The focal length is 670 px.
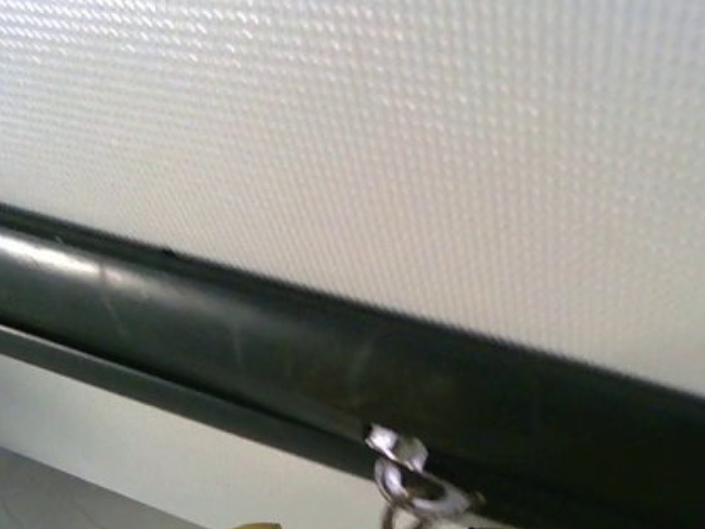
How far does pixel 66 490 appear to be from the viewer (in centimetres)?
19.7

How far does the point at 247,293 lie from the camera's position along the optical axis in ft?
0.248

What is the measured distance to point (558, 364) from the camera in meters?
0.067

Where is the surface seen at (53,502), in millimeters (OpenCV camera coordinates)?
(-89, 71, 195)

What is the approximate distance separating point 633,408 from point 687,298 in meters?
0.014

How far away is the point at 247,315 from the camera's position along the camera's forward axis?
7.5cm

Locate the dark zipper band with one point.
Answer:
(176, 328)

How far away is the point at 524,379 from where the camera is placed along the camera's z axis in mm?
68

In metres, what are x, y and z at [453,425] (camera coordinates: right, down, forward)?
(0.011, 0.018, 0.073)

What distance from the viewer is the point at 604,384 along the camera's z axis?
6.5 cm

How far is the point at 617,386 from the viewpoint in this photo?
0.212 ft

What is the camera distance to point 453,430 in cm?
7.3
